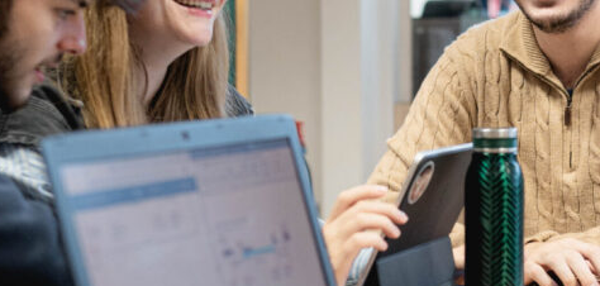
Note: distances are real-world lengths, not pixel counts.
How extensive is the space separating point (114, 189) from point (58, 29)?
1.51 ft

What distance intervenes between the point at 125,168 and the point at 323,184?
14.6ft

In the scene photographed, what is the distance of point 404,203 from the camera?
1307 mm

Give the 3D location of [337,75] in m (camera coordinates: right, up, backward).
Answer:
(0.19, 0.35, -5.15)

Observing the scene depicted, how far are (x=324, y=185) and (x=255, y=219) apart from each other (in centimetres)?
430

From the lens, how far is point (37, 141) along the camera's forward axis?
1381 millimetres

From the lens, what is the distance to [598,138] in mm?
2024

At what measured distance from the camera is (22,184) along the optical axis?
127 cm

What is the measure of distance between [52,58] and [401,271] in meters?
0.55

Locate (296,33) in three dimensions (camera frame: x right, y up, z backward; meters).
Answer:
(-0.02, 0.59, -5.33)

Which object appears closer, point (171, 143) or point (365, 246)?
point (171, 143)

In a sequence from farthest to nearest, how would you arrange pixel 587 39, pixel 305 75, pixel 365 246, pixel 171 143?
1. pixel 305 75
2. pixel 587 39
3. pixel 365 246
4. pixel 171 143

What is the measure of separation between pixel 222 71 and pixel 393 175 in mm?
402

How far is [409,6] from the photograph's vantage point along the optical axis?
213 inches

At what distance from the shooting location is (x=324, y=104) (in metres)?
5.18

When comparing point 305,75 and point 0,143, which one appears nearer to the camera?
point 0,143

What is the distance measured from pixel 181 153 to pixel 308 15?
14.6 ft

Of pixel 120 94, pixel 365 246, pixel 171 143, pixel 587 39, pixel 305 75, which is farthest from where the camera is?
pixel 305 75

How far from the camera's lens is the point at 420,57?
17.6 feet

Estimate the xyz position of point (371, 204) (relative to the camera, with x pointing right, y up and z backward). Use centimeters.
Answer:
(9, -8, -129)

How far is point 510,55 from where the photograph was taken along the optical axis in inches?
82.7

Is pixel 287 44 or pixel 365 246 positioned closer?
pixel 365 246

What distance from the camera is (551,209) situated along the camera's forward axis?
206cm
